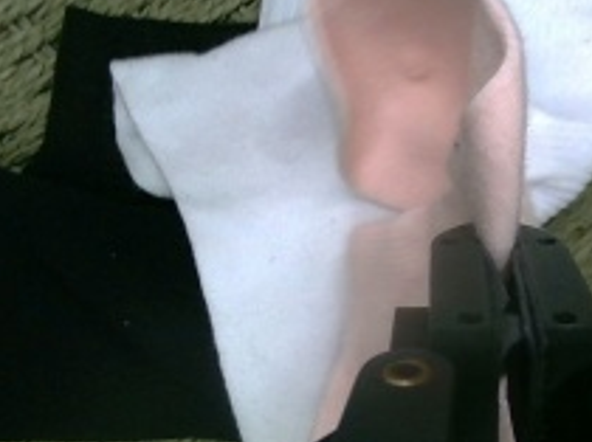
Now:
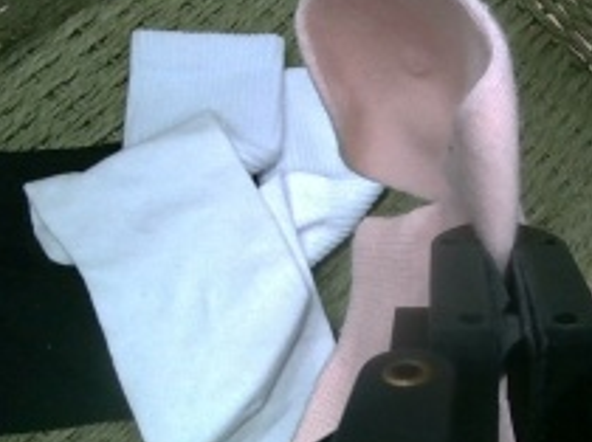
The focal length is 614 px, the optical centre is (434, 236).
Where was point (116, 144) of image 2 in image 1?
[248, 24]
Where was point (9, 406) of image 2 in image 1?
[54, 401]
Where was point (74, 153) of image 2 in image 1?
[186, 28]
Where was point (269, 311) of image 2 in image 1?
hidden
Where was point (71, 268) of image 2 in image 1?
[168, 203]
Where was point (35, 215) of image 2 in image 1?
[122, 112]
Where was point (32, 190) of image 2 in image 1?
[122, 72]
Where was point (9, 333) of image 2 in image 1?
[66, 291]
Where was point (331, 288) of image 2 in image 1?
hidden
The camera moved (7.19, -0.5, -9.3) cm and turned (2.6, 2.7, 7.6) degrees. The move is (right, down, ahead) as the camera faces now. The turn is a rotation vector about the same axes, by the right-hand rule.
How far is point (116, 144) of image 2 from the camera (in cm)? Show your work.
In image 1: (248, 24)
Lens distortion: small
Without the rotation = (248, 24) rotated by (-2.6, -2.7, -7.6) degrees = (194, 80)
Disparity in x = 194 − 116 = 78 px
Pixels from centre = 194 − 434 = -240 px
Depth = (focal length × move right − pixels from centre × move ahead) ÷ disparity = (614 × 7.19 − (-240) × (-9.3)) ÷ 78 = (4414.66 − 2232) ÷ 78 = 2182.66 ÷ 78 = 28.0 cm
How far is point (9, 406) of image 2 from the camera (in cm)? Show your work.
In image 1: (54, 401)
Lens distortion: small
Without the rotation = (54, 401) rotated by (-2.6, -2.7, -7.6) degrees = (35, 490)
Disparity in y = 490 − 406 = 84 px
Pixels from centre = 490 − 236 = 254 px
Depth = (focal length × move down − pixels from centre × move ahead) ÷ disparity = (614 × (-0.5) − 254 × (-9.3)) ÷ 84 = (-307 − (-2362.2)) ÷ 84 = 2055.2 ÷ 84 = 24.5 cm
